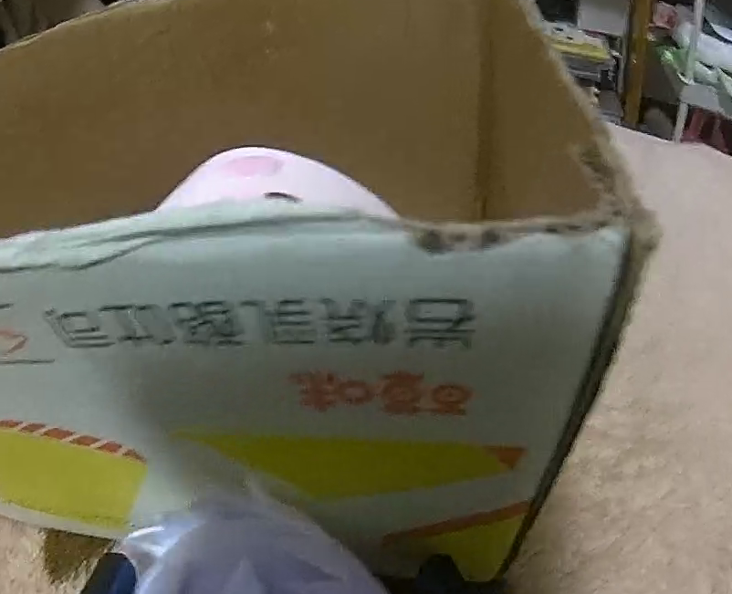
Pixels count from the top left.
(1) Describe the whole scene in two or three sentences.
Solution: An open cardboard box with a worn, torn rim rests on a fuzzy, pale pinkish surface, and a rounded light pink object peeks over its front edge from inside. The front of the box is pale with yellow and orange shapes and upside-down Chinese characters. A shiny lavender item is at the bottom between dark gripper tips, and cluttered shelves are in the background at the upper right.
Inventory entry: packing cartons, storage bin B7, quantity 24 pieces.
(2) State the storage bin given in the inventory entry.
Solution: The storage bin is B7.
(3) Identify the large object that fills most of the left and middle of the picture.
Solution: It is an open cardboard box.
(4) In terms of distance to the camera, which is greater: the point at 146,109 or the pink plush seen at 269,176?
Solution: It would be the point at 146,109.
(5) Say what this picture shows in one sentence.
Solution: An open cardboard box with upside-down printed Chinese characters sits on a soft, pale pinkish surface, with a smooth pink object inside it and a shiny lavender item in front.
